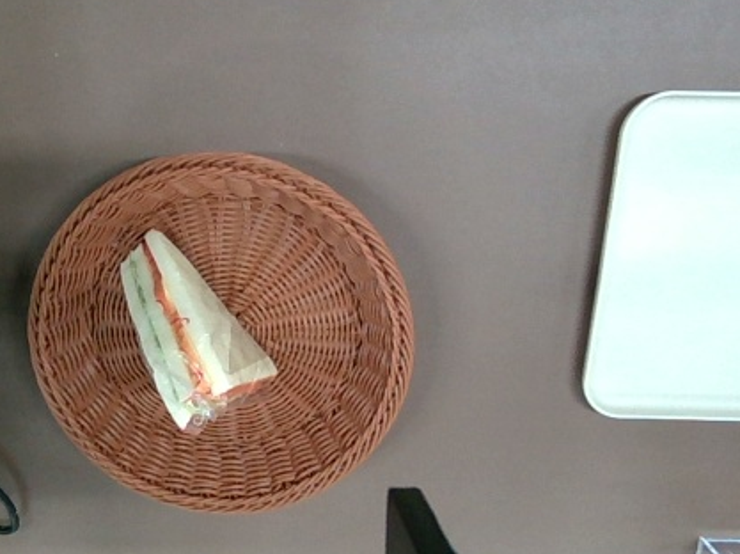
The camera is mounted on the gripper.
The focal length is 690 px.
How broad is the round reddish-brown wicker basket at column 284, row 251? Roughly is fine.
Approximately 29cm.

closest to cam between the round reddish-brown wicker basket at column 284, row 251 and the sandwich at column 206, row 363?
The sandwich is the nearer one.

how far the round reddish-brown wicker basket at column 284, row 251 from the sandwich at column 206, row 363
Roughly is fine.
Roughly 12cm.

